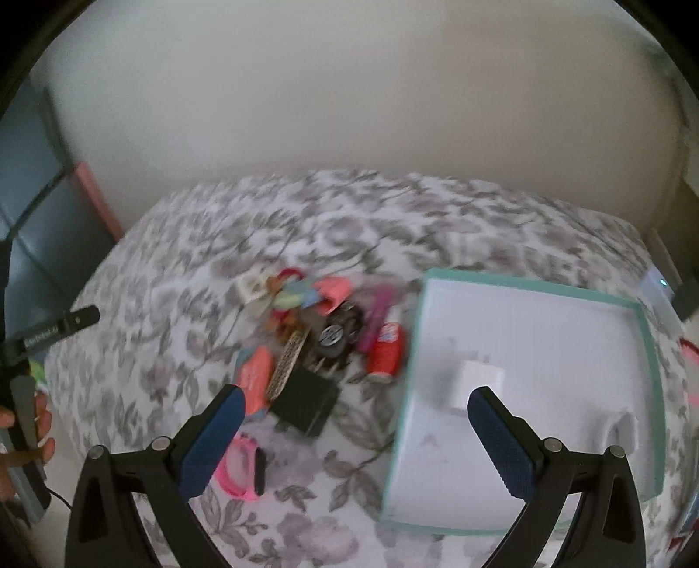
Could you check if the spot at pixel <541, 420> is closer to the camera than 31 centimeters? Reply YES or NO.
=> YES.
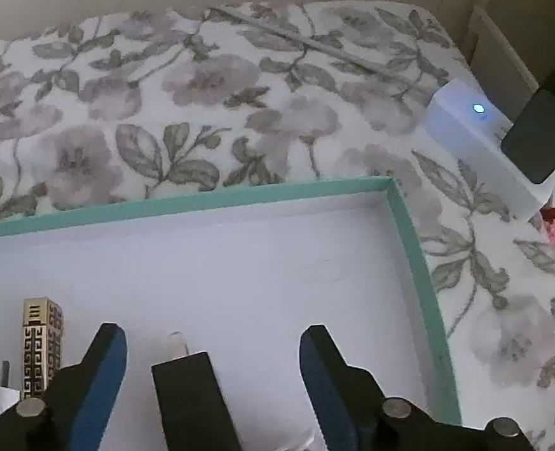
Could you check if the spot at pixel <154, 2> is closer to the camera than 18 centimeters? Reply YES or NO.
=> NO.
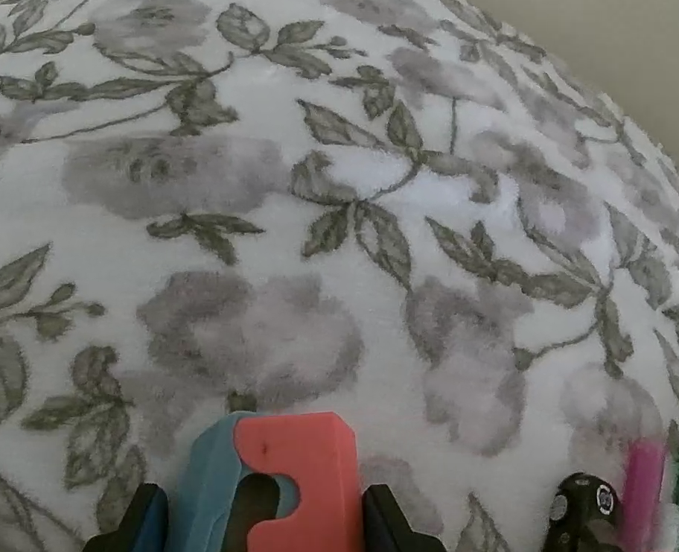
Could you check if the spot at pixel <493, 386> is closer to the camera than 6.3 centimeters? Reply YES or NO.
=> NO.
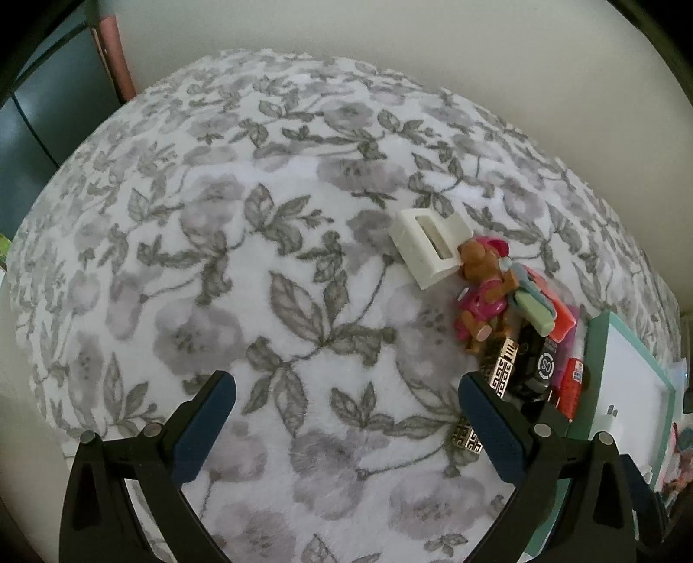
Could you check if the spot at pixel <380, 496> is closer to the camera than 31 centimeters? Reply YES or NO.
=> YES.
